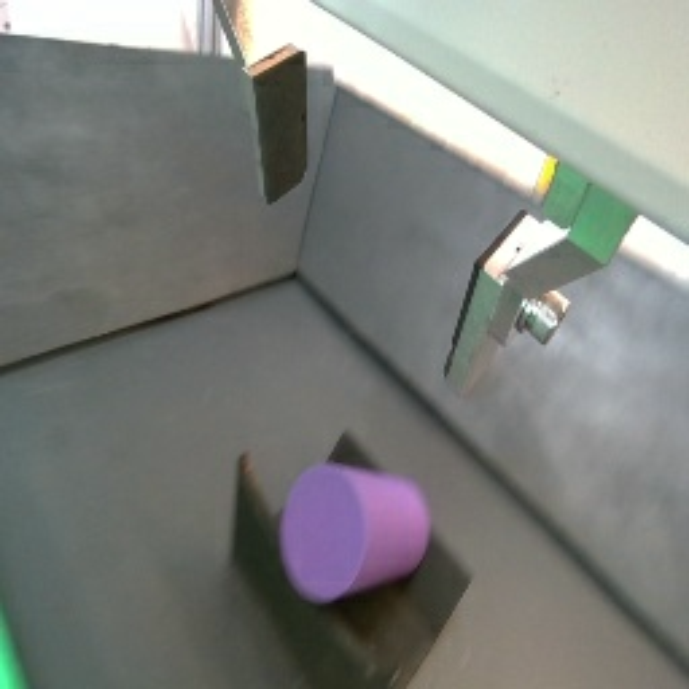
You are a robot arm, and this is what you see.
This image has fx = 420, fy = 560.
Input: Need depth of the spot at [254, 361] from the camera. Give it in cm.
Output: 41.9cm.
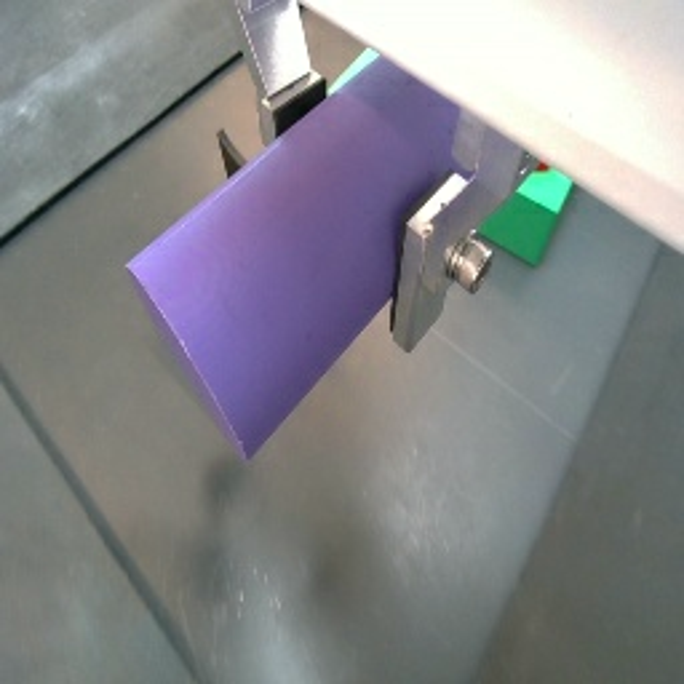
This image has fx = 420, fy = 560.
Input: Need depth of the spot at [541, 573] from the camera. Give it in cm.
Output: 24.8cm.
